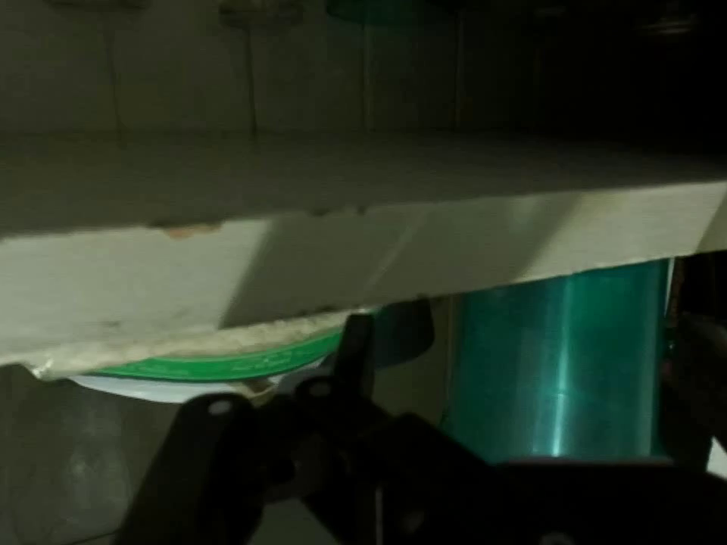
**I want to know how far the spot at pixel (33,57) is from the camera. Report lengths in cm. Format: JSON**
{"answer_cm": 33}

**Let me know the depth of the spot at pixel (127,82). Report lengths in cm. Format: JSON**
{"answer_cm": 34}

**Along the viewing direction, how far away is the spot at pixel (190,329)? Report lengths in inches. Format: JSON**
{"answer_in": 4}

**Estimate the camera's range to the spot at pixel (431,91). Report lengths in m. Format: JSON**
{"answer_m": 0.42}

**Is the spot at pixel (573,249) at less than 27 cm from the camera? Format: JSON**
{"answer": true}

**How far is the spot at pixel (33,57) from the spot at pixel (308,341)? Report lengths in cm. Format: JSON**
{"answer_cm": 26}

